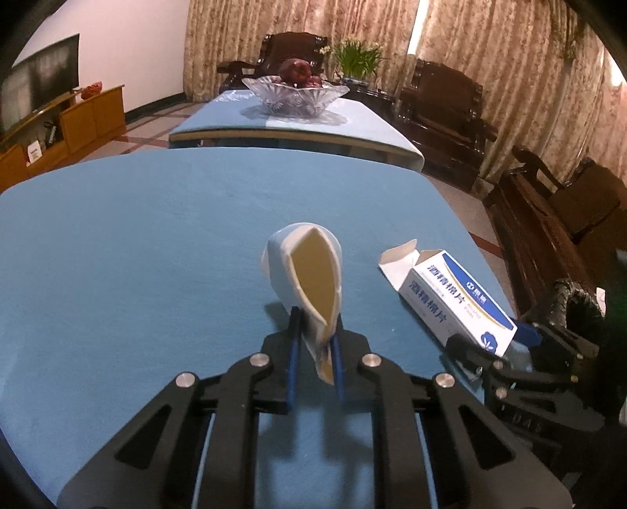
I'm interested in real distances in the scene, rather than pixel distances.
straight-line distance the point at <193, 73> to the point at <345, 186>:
372.0 cm
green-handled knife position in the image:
not found
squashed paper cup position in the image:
<309, 269>
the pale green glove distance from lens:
not found
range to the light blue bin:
light blue bin not found
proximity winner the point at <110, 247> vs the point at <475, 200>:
the point at <110, 247>
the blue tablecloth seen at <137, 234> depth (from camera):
19.1 cm
